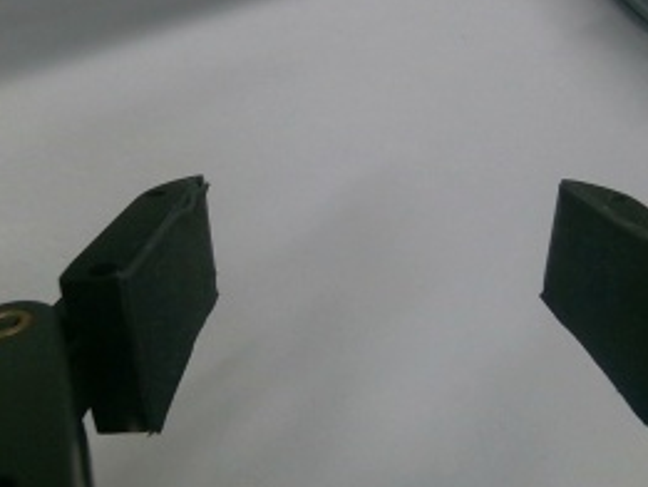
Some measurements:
### Point column 274, row 207 — depth? Answer in inches. Number only.
6.9

### how far point column 274, row 207 from point column 430, row 170
Answer in inches. Number only.
2.4

### What is the distance between the camera and point column 430, row 170? Answer in inches. Number only.
7.7

### Determine the distance from point column 341, row 306 to point column 212, row 103. Answer in inches. Number only.
3.3

### Find the distance between point column 440, row 209 and the camera. Answer in inches. Number only.
7.4

### Tell me the distance from the viewpoint to point column 212, row 103. Answer in inches. Number only.
7.4

### How far does the camera sit from point column 341, row 306? Answer in inches. Number only.
6.5

